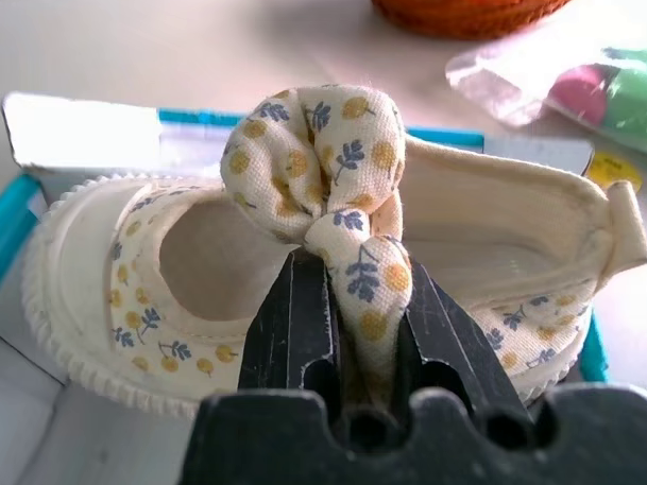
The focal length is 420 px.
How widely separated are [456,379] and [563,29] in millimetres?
366

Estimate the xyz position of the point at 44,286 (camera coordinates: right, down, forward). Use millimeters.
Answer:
(-89, 14, 130)

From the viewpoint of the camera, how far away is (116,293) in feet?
0.403

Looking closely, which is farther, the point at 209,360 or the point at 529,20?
the point at 529,20

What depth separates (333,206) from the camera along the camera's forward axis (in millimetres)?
87

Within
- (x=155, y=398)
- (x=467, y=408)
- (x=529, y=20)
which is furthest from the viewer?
(x=529, y=20)

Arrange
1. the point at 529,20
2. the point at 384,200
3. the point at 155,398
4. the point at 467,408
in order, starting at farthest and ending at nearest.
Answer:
the point at 529,20, the point at 155,398, the point at 384,200, the point at 467,408

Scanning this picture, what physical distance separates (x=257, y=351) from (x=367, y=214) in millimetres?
37

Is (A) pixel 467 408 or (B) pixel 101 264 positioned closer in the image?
(A) pixel 467 408

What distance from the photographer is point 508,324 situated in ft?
0.364

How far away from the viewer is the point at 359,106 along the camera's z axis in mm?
91

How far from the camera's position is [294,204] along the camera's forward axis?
90 millimetres

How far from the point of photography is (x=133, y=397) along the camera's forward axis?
0.122 m

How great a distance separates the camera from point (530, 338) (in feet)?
0.363

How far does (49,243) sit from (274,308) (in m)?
0.104

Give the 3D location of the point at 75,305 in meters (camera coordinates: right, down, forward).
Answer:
(-0.076, 0.019, 0.127)

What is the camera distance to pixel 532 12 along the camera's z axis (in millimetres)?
342

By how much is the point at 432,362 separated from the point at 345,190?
0.127 feet

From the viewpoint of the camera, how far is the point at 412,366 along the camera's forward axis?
0.211 feet

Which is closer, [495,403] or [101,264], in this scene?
[495,403]

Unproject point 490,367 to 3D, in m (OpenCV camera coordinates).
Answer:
(0.025, 0.019, 0.063)

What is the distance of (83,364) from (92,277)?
27 mm
